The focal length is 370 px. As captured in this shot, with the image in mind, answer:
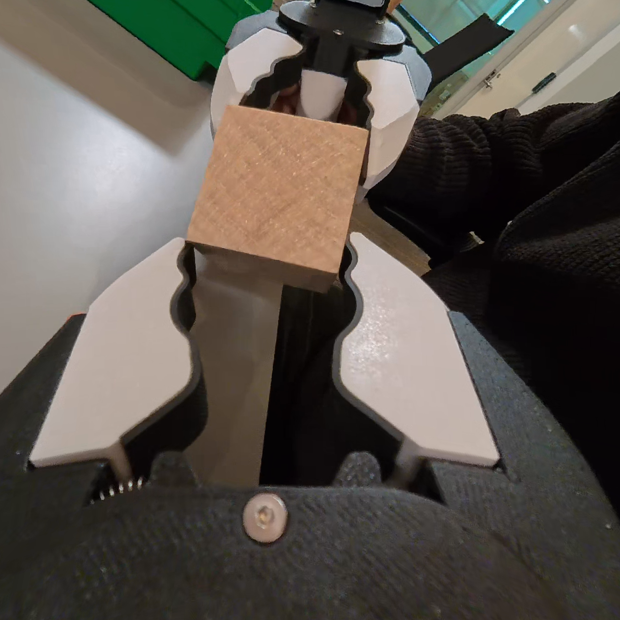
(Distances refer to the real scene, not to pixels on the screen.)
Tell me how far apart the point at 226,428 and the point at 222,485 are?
0.02m

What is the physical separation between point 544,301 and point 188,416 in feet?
0.82

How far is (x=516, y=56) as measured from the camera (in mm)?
3220

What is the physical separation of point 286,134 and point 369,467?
0.10 m

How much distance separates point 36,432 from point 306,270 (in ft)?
0.25

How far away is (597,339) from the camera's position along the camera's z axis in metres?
0.22

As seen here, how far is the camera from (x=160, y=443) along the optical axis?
0.226 feet

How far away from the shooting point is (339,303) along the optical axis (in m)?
0.33

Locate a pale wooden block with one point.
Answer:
[272,187]

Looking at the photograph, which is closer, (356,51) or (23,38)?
(356,51)

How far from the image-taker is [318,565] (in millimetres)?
50

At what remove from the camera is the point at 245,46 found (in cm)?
15.9

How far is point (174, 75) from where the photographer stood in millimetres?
318

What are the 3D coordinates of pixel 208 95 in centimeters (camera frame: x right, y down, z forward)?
(-10.5, -21.7, 33.8)

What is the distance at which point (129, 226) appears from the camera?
199 mm

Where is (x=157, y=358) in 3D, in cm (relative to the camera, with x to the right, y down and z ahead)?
(-3.3, 1.0, 7.7)
